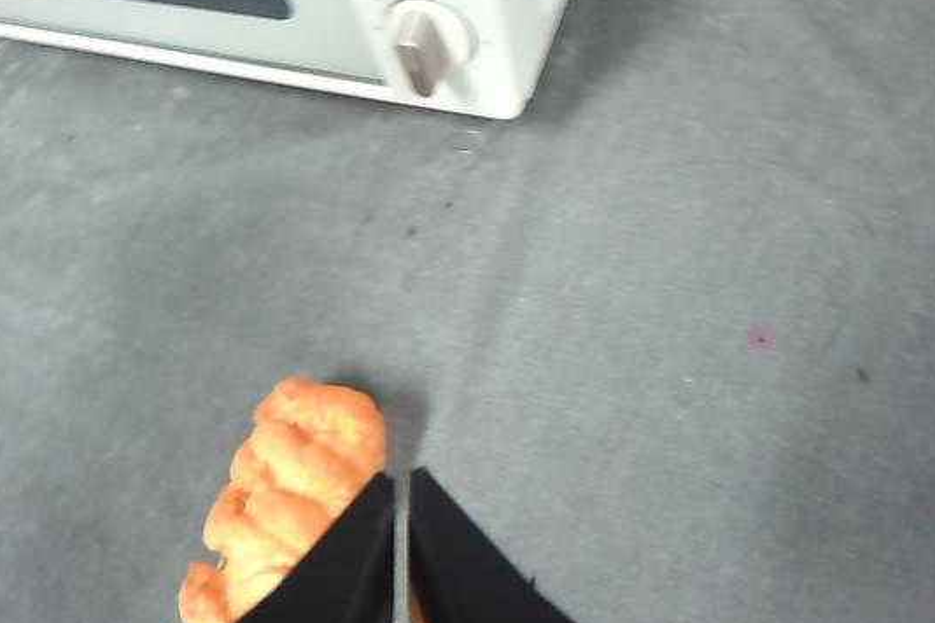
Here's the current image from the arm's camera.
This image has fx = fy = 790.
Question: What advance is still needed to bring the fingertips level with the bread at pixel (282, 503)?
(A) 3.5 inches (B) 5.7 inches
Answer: (B)

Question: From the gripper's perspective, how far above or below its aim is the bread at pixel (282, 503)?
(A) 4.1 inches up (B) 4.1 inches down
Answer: (B)

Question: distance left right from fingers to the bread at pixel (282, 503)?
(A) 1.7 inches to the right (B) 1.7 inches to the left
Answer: (B)

